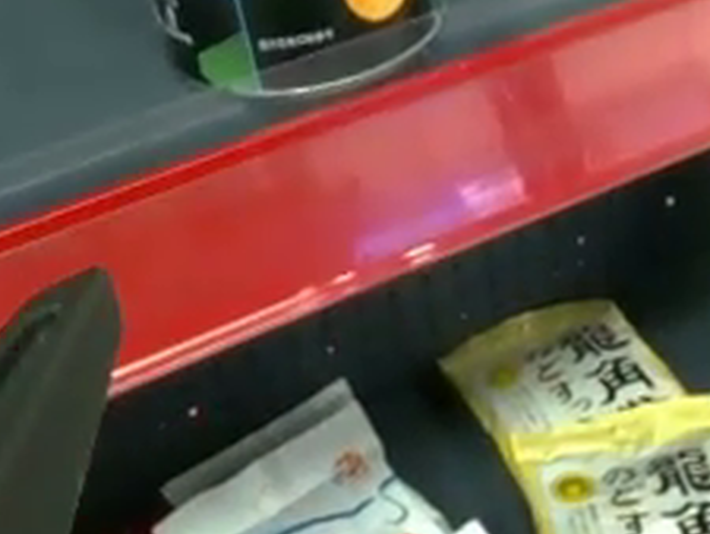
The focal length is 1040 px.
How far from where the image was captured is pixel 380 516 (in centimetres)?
58.8

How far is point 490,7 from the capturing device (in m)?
0.24

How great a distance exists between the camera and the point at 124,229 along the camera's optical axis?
0.723 feet

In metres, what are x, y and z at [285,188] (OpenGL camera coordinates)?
(-0.014, 0.016, -0.227)

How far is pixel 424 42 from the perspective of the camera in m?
0.24

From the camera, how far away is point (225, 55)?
9.09 inches

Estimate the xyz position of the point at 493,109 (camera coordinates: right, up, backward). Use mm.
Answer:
(32, 35, -238)

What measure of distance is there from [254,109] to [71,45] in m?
0.07

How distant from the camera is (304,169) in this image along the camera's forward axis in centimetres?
22.8

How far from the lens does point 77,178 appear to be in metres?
0.22

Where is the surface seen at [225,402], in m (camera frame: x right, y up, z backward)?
(-0.081, -0.088, -0.674)

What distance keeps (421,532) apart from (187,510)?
0.13m

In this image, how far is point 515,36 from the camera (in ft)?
0.79

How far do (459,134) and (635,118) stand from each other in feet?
0.15

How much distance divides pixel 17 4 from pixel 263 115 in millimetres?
108

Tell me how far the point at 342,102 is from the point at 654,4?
3.15 inches

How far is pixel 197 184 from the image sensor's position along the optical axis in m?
0.22
